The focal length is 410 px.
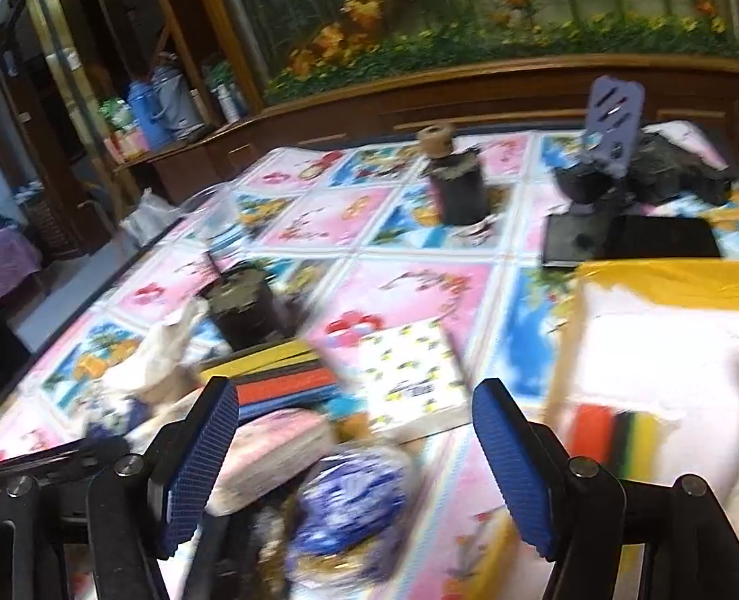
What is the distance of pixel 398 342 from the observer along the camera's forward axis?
0.841 feet

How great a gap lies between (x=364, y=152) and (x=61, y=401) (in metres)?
0.562

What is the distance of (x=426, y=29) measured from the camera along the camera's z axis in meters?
1.110

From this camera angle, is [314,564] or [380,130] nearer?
[314,564]

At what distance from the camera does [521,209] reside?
14.98 inches

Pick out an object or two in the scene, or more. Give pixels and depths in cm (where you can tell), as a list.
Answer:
- blue patterned bag [354, 508]: 17.3 cm
- pink pack [280, 448]: 19.3 cm
- purple stand [615, 120]: 27.6 cm
- yellow-rimmed white box [715, 281]

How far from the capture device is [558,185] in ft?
1.236

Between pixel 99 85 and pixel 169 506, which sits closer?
pixel 169 506

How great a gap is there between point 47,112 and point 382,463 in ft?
13.911

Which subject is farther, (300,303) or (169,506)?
(300,303)

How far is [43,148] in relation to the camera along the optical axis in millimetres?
2651

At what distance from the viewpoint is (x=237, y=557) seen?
166 mm

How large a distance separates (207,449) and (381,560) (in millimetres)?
119

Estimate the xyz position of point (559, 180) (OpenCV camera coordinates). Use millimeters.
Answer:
(193, -118, 370)

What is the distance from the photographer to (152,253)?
0.540 metres

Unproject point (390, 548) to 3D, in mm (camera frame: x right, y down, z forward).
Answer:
(11, 117, 168)

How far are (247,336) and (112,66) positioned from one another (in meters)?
2.438

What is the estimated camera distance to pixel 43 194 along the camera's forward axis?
292.0 cm
